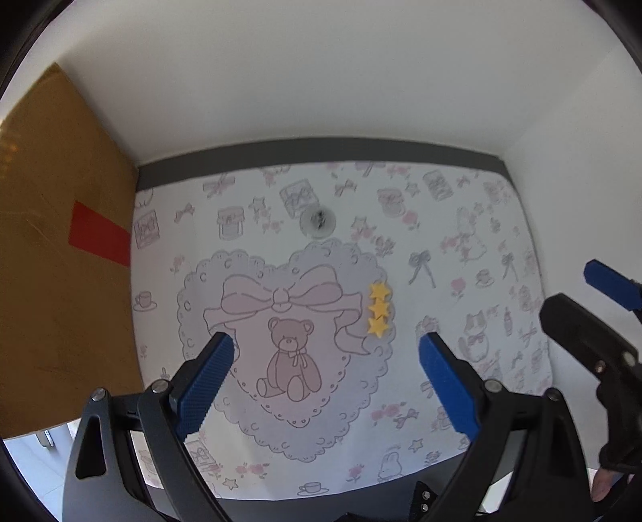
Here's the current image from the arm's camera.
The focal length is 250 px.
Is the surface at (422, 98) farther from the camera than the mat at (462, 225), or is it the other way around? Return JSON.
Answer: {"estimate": "mat at (462, 225)"}
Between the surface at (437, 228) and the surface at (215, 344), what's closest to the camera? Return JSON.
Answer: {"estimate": "surface at (215, 344)"}
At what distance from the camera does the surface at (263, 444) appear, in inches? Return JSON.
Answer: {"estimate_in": 8.1}
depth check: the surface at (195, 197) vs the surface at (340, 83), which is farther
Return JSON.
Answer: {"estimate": "surface at (195, 197)"}
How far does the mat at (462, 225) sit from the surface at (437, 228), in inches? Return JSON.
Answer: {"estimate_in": 1.9}
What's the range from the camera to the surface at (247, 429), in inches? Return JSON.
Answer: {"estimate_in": 8.1}
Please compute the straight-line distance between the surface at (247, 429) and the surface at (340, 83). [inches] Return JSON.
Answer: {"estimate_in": 15.0}
